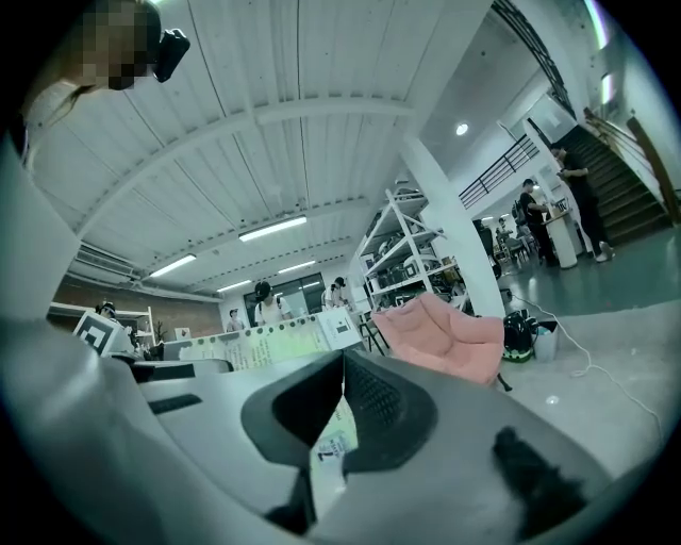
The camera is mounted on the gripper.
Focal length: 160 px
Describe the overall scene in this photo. A fisheye view shows a large indoor workspace with a pale ribbed ceiling, long strip lights and metal shelving. A padded seat stands near a white column, and several people are around the room, some of them close to a staircase. The gripper's dark jaws are in the foreground.
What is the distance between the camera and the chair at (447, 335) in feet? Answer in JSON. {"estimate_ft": 3.5}
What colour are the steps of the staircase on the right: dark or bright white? The steps of the staircase are dark.
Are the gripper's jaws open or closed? Nearly closed, with a narrow gap.
